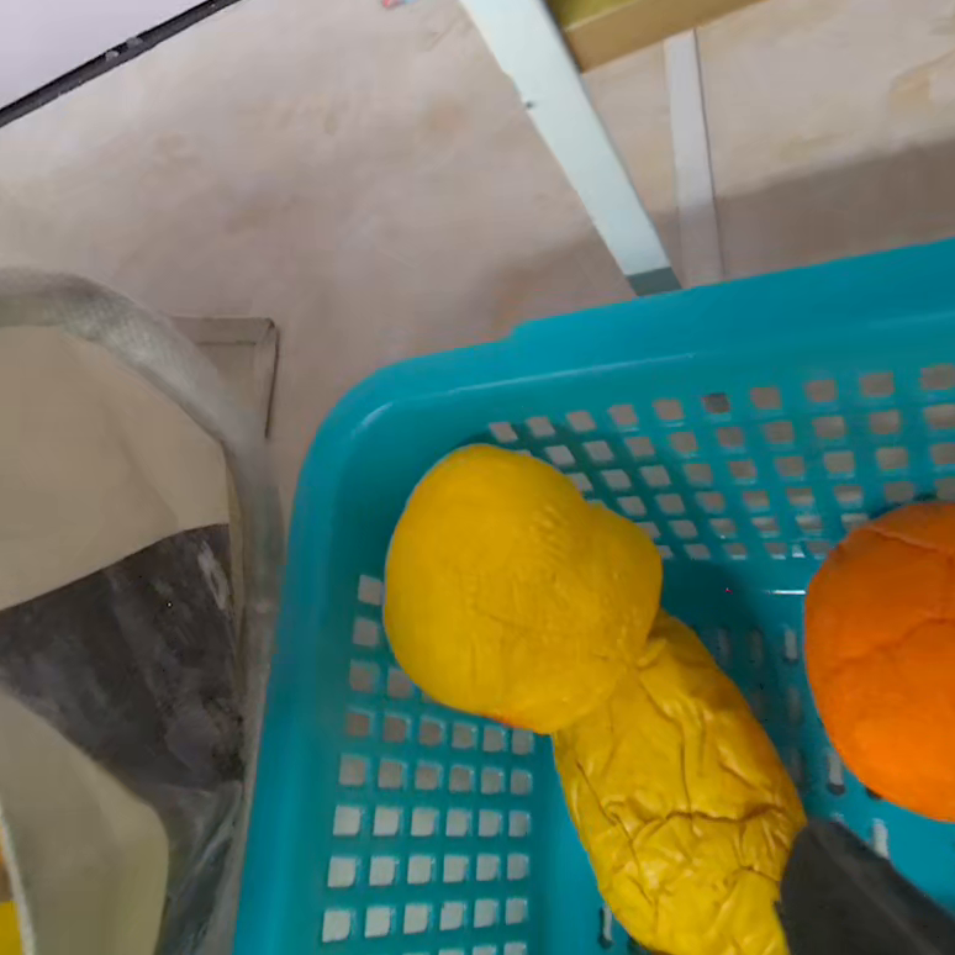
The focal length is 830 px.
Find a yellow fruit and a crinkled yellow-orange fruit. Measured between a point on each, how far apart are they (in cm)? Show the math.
Yellow fruit: at (517, 578), depth ~ 18.3 cm
Crinkled yellow-orange fruit: at (681, 793), depth ~ 19.8 cm
Offset across the image ~ 6.6 cm
Depth offset = 19.8 - 18.3 = 1.5 cm
Total distance = sqrt(offset across the image**2 + depth offset**2) = sqrt(6.6**2 + 1.5**2) = 6.8 cm
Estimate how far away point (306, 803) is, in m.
0.20
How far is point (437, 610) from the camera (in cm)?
18.6
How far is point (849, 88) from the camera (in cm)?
28.5
